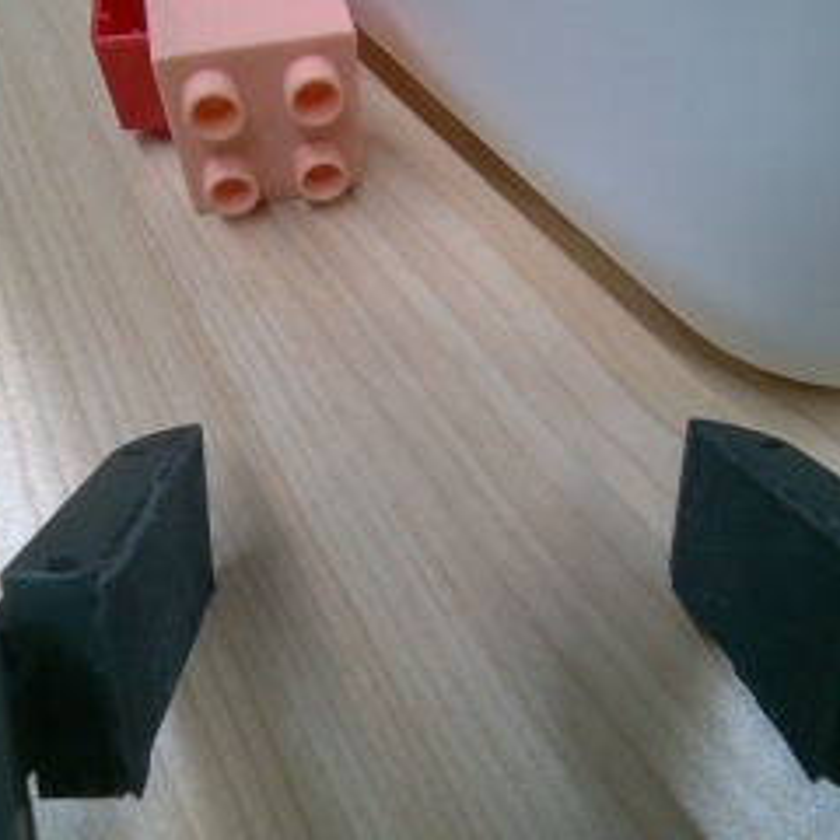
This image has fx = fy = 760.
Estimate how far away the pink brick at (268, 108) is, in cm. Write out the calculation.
Physical size ~ 3.1 cm
Edge pixels: (166, 108), (358, 108)
Apparent size = 358 - 166 = 192 px
Depth = focal length * physical size / apparent size = 760 * 3.1 / 192 = 12.3 cm
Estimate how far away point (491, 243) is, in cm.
13.8
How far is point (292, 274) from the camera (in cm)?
13.4
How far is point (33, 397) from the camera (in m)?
0.121
